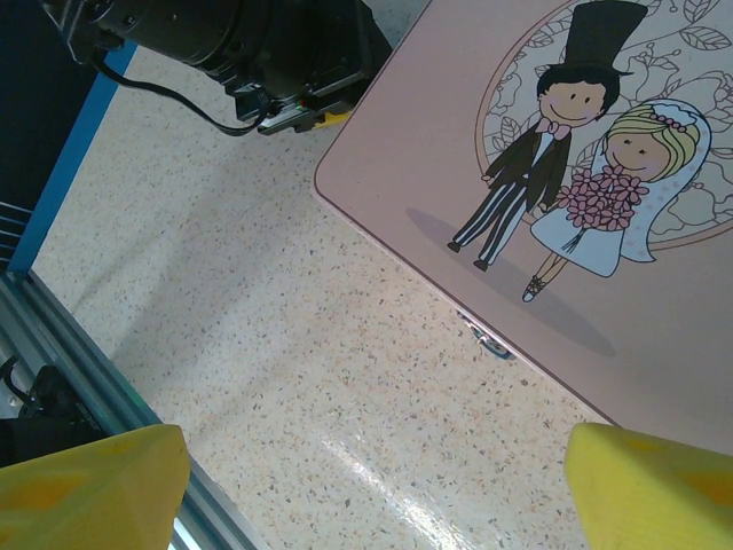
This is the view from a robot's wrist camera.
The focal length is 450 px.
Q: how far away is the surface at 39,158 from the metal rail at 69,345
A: roughly 27.3 cm
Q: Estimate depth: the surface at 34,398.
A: roughly 47.1 cm
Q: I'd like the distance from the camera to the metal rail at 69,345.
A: roughly 47.5 cm
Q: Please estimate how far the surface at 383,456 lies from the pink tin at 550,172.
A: roughly 19.6 cm
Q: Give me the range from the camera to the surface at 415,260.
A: roughly 20.4 cm
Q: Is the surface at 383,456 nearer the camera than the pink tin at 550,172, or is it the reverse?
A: the pink tin at 550,172
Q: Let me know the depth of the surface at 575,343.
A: roughly 16.5 cm
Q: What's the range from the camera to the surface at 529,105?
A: roughly 19.2 cm
